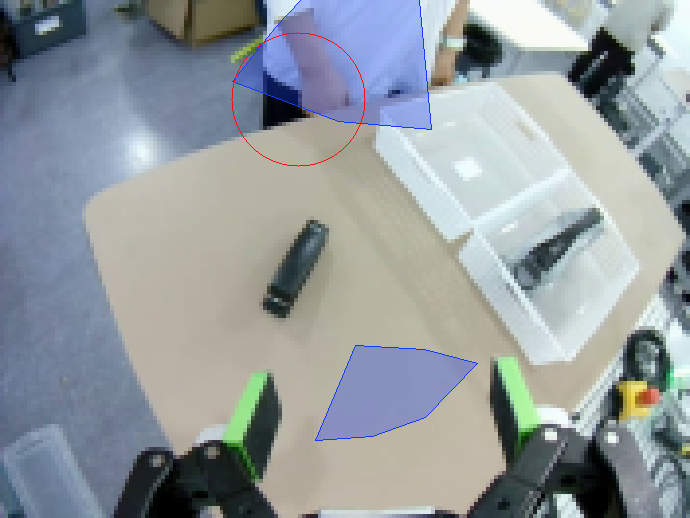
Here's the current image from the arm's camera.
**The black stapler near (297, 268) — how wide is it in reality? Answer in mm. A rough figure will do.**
32 millimeters

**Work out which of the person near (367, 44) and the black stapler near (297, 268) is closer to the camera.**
the black stapler

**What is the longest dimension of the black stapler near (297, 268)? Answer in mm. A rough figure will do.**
119 millimeters

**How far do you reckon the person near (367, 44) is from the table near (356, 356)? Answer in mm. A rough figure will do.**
547 millimeters

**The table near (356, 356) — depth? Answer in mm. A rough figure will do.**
446 millimeters

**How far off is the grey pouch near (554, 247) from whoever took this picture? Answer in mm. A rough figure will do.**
481 millimeters

